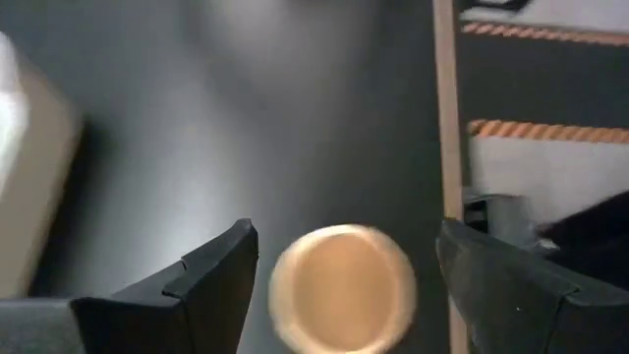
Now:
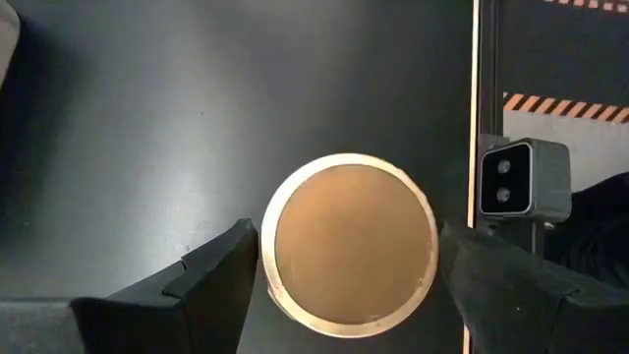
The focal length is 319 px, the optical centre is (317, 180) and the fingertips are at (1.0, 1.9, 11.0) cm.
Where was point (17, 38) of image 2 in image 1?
[75, 128]
